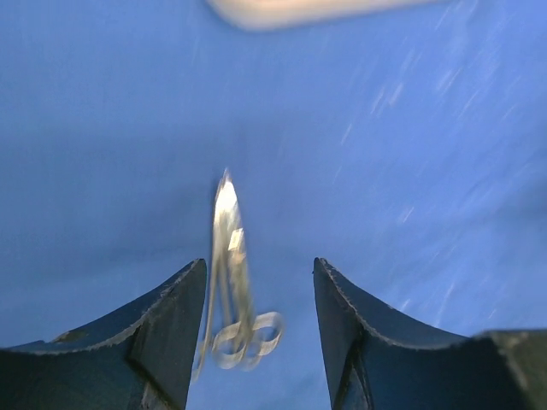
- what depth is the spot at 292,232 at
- About 239 millimetres
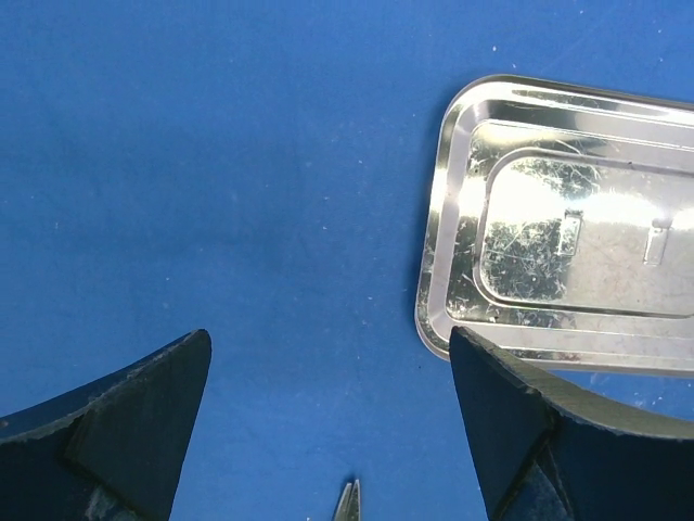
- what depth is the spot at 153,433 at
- About 103 millimetres
